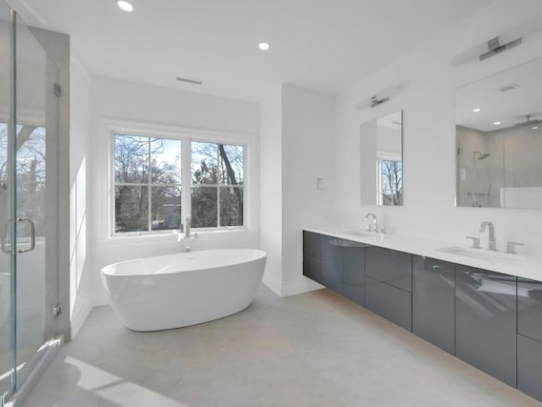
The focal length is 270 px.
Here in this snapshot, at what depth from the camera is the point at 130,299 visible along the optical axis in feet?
7.54

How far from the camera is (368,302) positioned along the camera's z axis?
2.32 metres

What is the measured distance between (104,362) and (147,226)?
1.66 m

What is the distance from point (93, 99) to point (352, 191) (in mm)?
3131

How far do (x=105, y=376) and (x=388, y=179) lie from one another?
2892 mm

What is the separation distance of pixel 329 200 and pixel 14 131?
297 centimetres

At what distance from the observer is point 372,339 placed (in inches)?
86.9

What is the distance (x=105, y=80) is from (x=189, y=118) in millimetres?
943

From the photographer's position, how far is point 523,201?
1721mm

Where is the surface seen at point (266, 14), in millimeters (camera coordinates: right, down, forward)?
(-33, -1435, 2049)

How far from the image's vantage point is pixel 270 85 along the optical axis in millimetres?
3268

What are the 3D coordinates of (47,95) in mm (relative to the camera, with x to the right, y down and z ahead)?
(-1735, -837, 2160)

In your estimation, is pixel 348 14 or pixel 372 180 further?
pixel 372 180

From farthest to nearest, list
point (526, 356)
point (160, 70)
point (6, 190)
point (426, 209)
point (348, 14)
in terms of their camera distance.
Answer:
point (160, 70) → point (426, 209) → point (348, 14) → point (6, 190) → point (526, 356)

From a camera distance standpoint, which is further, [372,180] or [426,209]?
[372,180]

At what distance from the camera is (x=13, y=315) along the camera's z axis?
1701 millimetres

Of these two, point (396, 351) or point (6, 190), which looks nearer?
point (6, 190)

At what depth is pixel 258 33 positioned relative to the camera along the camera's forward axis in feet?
7.48

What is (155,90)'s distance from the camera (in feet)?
10.8

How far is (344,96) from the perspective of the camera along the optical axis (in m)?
3.40

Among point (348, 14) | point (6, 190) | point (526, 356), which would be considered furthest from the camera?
point (348, 14)

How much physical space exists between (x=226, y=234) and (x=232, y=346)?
5.45 feet

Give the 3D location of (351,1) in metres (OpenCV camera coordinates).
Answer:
(0.57, -1.44, 1.89)
